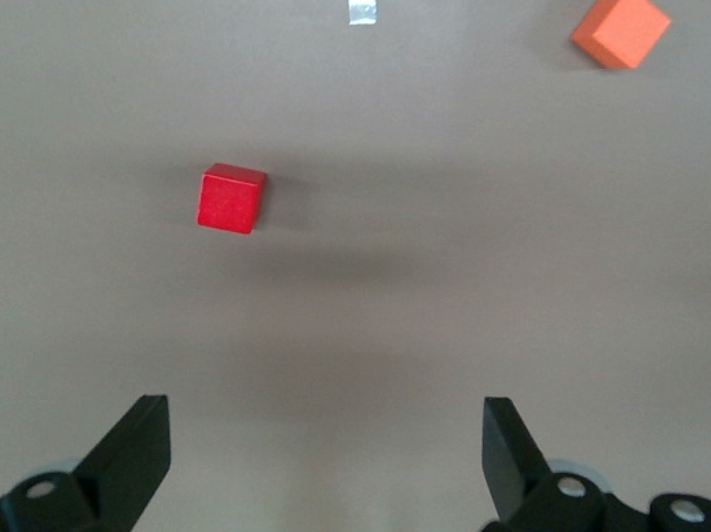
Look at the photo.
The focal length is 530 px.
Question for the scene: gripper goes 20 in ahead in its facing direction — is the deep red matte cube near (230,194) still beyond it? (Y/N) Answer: N.
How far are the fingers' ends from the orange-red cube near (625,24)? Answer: 16.8 in.
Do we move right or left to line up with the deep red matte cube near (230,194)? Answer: Left.
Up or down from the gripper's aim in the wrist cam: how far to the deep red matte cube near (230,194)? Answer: 1.9 in up.
